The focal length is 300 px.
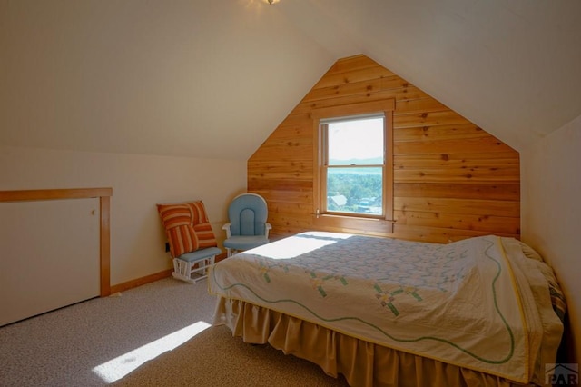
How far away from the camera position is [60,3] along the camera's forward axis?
183 cm

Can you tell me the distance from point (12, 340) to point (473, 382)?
3074 millimetres

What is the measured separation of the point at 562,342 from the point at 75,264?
373 cm

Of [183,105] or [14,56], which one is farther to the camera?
[183,105]

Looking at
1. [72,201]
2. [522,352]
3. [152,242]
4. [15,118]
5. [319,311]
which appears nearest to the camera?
[522,352]

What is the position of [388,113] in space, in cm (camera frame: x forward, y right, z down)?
(353, 116, -95)

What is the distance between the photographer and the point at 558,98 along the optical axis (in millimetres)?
1247

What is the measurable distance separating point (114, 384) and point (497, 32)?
8.72ft

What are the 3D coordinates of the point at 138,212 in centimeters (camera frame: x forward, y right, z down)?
(341, -173, 21)

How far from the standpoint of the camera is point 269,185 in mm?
4586

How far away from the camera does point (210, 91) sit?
316 cm

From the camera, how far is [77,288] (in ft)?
9.52

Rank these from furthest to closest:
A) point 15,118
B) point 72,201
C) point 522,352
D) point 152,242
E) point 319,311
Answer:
1. point 152,242
2. point 72,201
3. point 15,118
4. point 319,311
5. point 522,352

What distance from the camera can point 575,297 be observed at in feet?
4.42

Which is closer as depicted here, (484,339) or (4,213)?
(484,339)

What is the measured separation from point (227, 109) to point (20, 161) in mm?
1981

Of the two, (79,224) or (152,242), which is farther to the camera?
(152,242)

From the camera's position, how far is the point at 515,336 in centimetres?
128

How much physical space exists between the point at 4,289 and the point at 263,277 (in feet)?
7.11

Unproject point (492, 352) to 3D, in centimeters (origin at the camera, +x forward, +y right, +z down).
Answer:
(133, 90, 71)

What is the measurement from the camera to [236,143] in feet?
14.0

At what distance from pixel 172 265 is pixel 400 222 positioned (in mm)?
2877

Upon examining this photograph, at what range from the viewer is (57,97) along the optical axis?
233 centimetres
